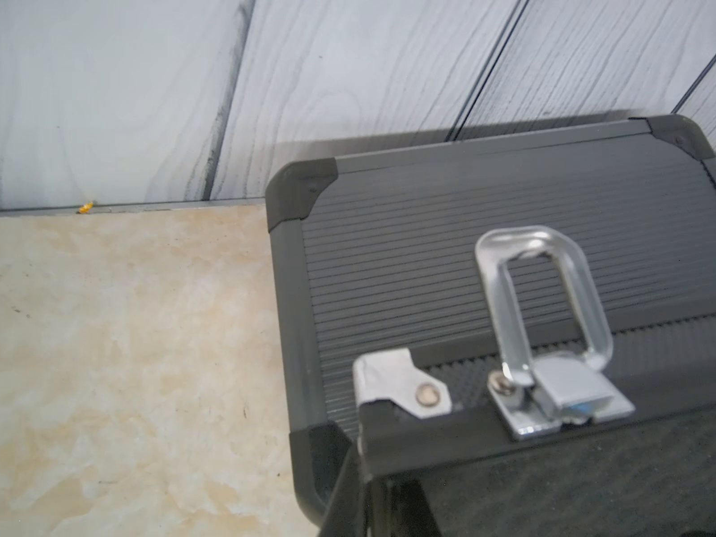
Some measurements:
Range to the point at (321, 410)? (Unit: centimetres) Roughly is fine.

Maybe 15 centimetres.

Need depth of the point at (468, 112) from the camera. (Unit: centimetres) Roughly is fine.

The point at (468, 112) sits about 24 centimetres away.

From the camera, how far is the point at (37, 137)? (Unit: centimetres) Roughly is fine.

23 centimetres.

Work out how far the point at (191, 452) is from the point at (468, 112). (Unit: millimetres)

Looks like 330 millimetres.

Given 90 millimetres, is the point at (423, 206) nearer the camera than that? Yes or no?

No

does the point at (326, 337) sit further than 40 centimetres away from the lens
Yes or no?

No

